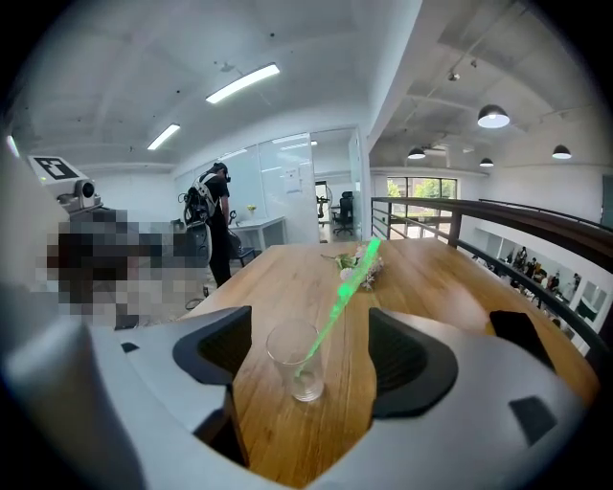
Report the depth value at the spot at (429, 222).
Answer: The depth is 5.03 metres.
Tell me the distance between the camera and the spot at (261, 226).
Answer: Approximately 2.09 metres.
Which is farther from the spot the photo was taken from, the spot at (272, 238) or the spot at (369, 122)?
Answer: The spot at (272, 238) is the more distant one.
